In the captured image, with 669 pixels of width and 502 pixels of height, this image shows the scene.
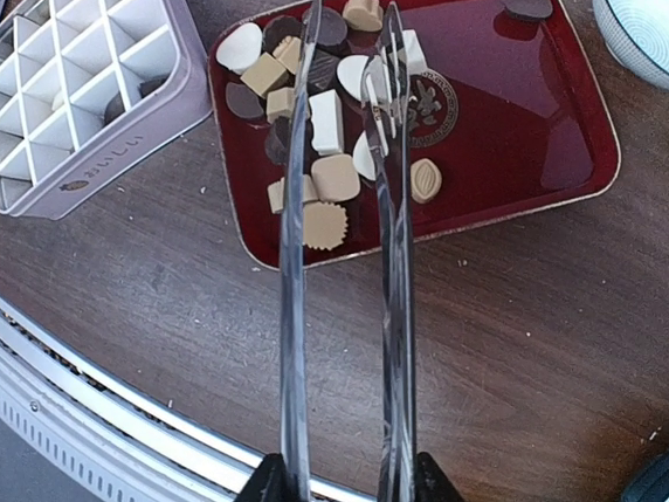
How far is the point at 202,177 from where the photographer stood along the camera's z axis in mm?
251

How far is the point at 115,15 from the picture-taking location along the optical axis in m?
0.21

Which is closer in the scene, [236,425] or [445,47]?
[445,47]

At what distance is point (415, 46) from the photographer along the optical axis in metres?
0.21

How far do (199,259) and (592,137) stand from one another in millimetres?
270

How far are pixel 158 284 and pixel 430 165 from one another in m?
0.19

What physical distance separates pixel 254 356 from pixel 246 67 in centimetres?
18.3

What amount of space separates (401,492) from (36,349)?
1.119 feet

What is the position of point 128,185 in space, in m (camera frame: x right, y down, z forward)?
(-0.150, -0.048, 0.259)

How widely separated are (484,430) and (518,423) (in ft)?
0.08

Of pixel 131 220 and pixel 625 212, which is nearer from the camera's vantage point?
pixel 625 212

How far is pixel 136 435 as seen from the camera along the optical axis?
258 millimetres

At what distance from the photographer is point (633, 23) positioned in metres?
0.20

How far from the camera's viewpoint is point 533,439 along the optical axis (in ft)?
0.73

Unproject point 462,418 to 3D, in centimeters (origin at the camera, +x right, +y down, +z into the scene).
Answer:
(8.2, 10.7, 22.9)

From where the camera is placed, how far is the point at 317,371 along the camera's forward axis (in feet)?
0.79

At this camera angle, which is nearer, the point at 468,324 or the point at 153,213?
the point at 468,324

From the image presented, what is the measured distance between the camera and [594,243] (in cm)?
21.8

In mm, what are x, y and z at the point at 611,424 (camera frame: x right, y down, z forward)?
(195, 122, 214)

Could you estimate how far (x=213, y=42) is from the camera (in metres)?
0.25

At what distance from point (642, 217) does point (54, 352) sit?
18.40 inches
